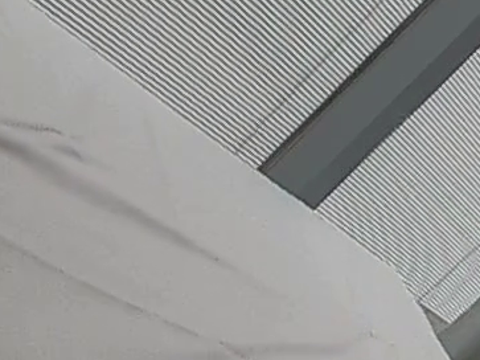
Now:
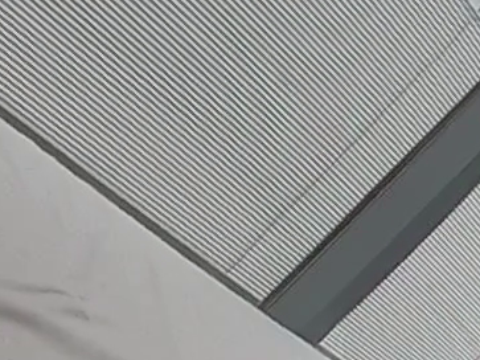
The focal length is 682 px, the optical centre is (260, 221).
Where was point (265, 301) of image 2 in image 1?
[263, 163]
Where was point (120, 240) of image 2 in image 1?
[115, 96]
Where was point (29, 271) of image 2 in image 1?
[21, 113]
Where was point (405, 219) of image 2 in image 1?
[403, 85]
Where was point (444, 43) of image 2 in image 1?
out of view
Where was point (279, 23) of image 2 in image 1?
out of view
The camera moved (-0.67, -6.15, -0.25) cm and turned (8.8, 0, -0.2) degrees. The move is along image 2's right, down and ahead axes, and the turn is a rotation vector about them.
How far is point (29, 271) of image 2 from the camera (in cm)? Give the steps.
In image 1: (21, 113)
Lens distortion: too large to triangulate
Estimated depth ~ 71.4 cm
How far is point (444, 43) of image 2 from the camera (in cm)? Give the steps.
In image 1: out of view, so can't triangulate
Estimated depth ~ 141.1 cm
